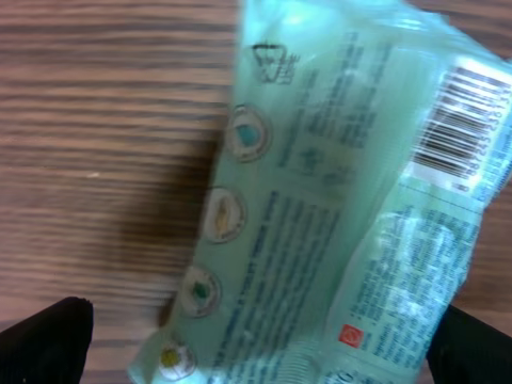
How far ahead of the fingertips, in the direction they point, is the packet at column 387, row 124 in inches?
~0.3 inches

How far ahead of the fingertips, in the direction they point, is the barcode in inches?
~0.3 inches

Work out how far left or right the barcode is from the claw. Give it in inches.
1.9 inches right

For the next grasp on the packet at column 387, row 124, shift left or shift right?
Right

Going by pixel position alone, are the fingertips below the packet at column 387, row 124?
Yes

